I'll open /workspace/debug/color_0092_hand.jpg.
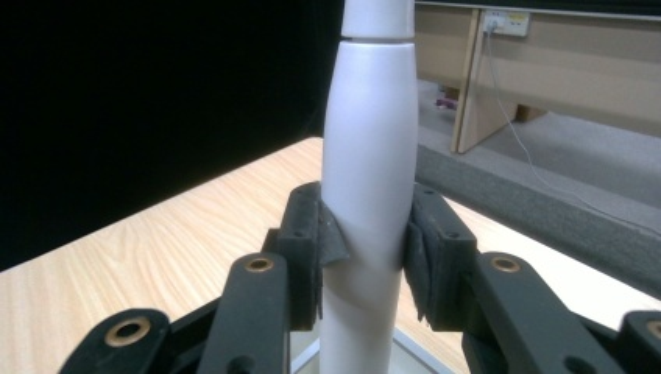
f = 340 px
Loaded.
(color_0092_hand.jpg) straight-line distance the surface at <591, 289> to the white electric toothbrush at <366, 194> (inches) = 13.9
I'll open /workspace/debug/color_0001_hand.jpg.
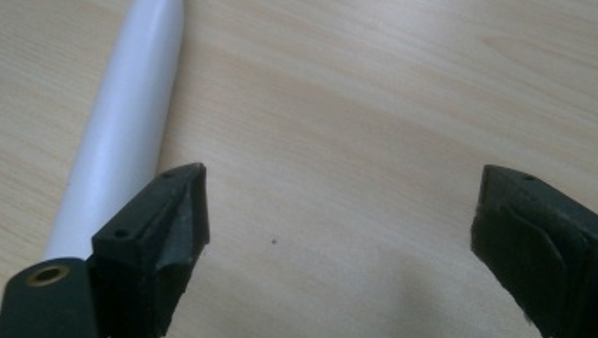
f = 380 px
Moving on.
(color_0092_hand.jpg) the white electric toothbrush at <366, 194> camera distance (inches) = 3.4
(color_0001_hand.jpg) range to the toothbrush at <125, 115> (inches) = 5.3
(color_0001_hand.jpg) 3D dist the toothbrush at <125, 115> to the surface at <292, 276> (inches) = 3.2
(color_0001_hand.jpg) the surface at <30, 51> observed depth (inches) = 6.9
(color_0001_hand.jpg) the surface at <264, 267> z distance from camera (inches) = 5.1
